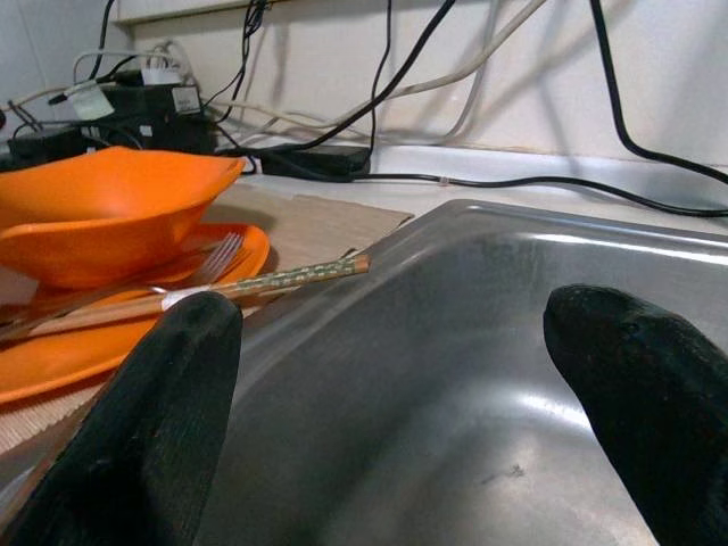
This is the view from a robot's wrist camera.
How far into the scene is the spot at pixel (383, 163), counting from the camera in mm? Roughly 537 mm
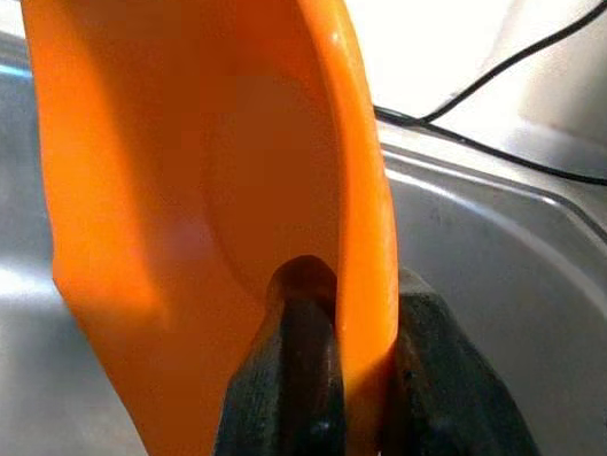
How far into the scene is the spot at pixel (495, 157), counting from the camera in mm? Roughly 379 mm
